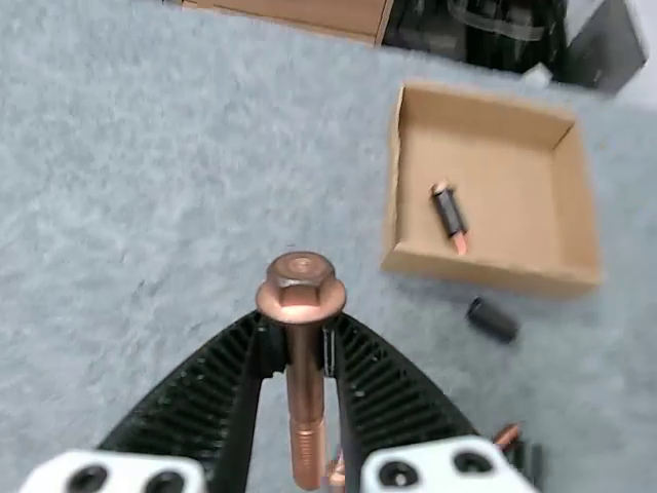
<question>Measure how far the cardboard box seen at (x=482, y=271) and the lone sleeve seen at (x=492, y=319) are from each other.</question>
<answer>3.4 centimetres</answer>
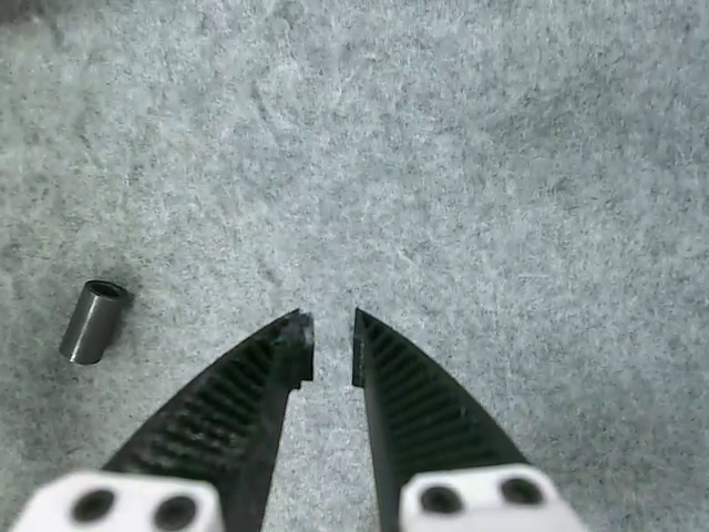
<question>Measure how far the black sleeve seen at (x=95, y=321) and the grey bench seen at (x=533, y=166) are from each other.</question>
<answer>19.6 centimetres</answer>
